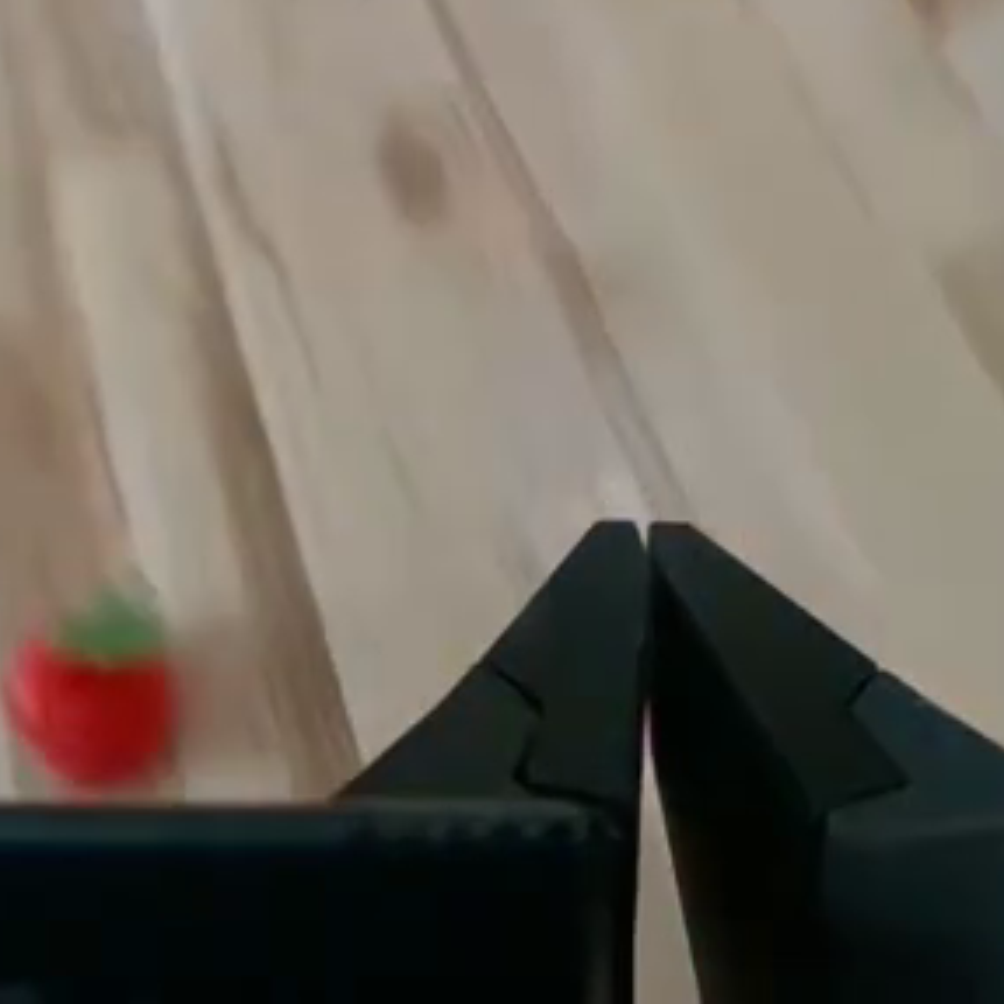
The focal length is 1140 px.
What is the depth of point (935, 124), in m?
0.319
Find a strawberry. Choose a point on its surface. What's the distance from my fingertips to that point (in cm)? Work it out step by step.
Where the fingertips would meet: at (663, 584), depth ≈ 11.0 cm
Strawberry: at (96, 676), depth ≈ 25.9 cm
Ahead = object depth - fingertip depth = 25.9 - 11.0 = 14.9 cm
Right of the fingertips ≈ -11.6 cm
Down from the fingertips ≈ 4.8 cm
Total distance = sqrt(ahead^2 + right^2 + down^2) = sqrt(14.9^2 + (-11.6)^2 + 4.8^2) = 19.5 cm
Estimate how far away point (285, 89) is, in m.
0.360
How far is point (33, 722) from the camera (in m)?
0.257
